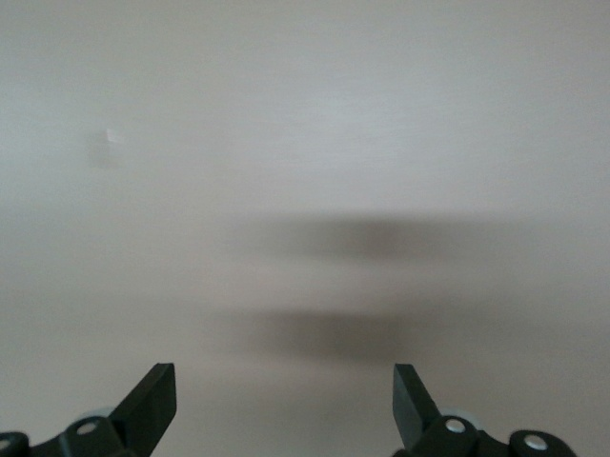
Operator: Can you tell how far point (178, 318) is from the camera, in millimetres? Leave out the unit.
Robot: 302
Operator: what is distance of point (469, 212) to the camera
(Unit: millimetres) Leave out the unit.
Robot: 253
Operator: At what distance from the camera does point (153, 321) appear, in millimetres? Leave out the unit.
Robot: 306
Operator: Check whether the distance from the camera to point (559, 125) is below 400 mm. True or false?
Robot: True
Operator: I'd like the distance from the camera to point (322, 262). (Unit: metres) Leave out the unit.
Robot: 0.275
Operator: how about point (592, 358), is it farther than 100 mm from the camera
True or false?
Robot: True
